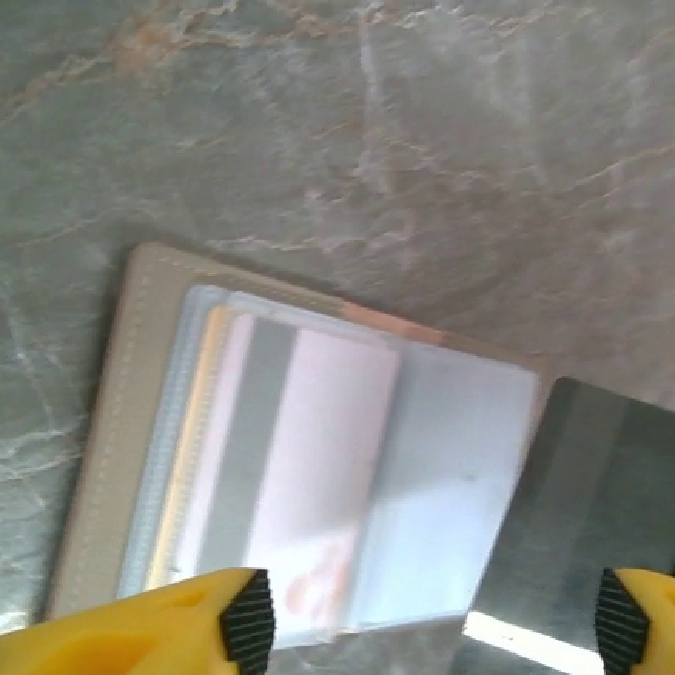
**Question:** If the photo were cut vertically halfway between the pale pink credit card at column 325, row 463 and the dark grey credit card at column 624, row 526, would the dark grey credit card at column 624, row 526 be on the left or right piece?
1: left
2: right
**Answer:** 2

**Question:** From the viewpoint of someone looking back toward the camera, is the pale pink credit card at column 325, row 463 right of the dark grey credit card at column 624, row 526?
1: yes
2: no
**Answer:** 1

